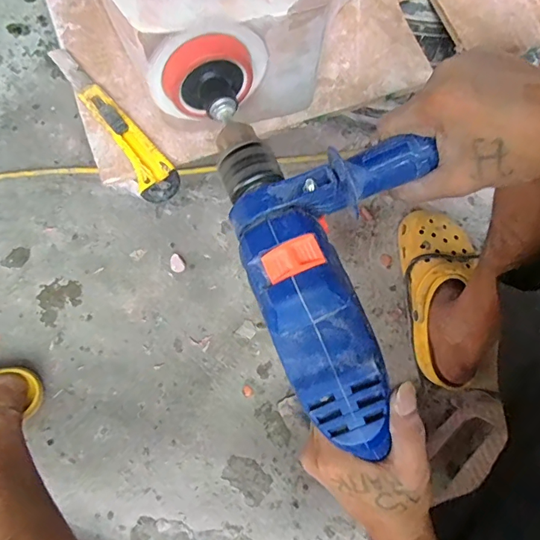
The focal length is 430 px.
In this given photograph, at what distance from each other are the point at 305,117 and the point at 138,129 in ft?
0.545

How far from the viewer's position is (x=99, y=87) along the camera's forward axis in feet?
1.434

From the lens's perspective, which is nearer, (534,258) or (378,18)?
(534,258)

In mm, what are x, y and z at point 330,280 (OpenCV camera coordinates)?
(36, 6, 261)

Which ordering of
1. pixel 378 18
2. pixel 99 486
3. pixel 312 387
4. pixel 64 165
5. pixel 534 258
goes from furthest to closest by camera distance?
pixel 64 165 → pixel 99 486 → pixel 378 18 → pixel 534 258 → pixel 312 387

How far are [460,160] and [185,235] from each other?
1.641 ft

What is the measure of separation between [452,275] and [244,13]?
1.421ft

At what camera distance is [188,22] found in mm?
306

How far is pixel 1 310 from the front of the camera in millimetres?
674

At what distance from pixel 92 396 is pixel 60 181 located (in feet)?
1.152

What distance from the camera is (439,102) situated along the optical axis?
257mm

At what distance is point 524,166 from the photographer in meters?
0.258

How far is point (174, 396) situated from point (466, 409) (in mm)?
419

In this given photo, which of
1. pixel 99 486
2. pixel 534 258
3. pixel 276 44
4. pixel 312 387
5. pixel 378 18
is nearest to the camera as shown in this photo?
pixel 312 387

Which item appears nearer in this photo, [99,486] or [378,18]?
[378,18]

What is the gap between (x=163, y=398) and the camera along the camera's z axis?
25.46 inches

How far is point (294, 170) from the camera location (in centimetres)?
72.6

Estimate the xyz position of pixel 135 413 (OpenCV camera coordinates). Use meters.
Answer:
(-0.199, 0.212, 0.643)

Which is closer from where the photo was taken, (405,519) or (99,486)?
(405,519)

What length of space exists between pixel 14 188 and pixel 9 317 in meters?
0.212

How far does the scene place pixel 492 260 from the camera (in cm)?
46.3

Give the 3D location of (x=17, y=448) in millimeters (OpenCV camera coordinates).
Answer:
(-309, 218, 532)

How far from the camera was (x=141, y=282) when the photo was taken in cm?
68.0
